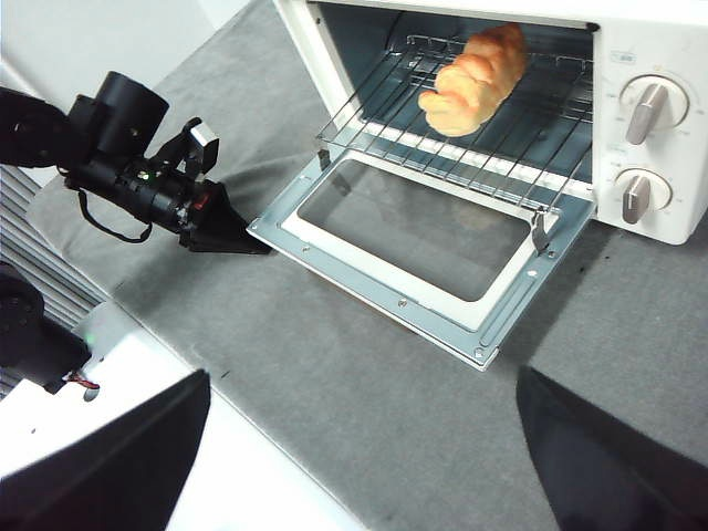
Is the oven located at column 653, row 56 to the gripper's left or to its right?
right
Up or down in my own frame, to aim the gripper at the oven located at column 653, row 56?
up
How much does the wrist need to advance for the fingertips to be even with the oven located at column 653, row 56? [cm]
18.2
